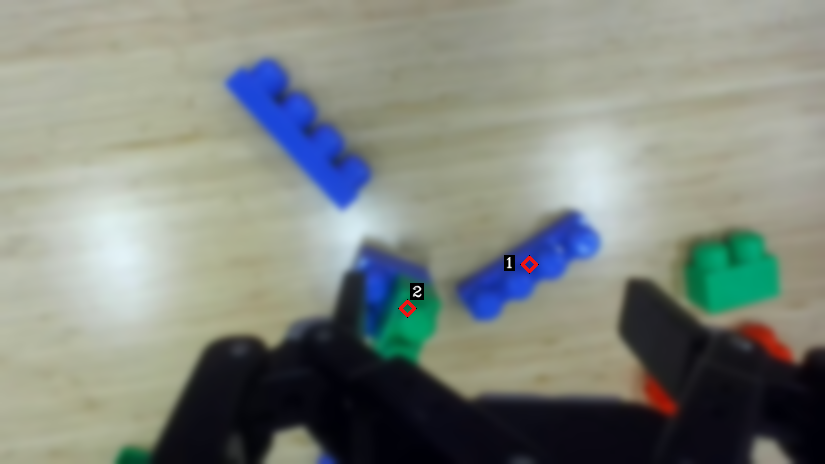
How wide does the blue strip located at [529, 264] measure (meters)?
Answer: approximately 0.035 m
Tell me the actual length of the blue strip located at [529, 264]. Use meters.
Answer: approximately 0.122 m
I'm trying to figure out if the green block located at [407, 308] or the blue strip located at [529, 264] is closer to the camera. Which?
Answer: the green block
